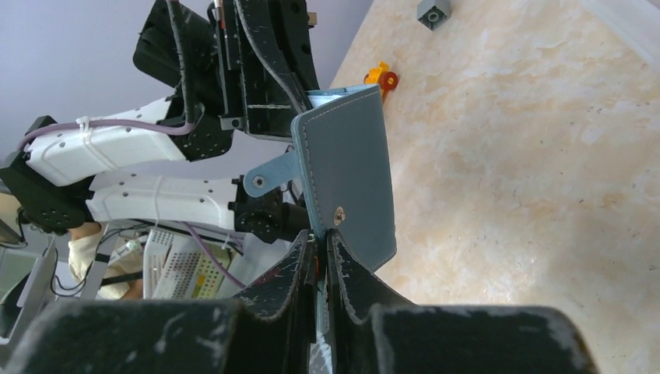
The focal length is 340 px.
distance from camera to the spot at pixel (4, 132): 0.630m
farther from viewpoint the spot at pixel (292, 114) vs the spot at pixel (410, 229): the spot at pixel (410, 229)
the spot at pixel (345, 291) vs the spot at pixel (459, 173) closest: the spot at pixel (345, 291)
the spot at pixel (322, 207) distance from lens: 0.150m
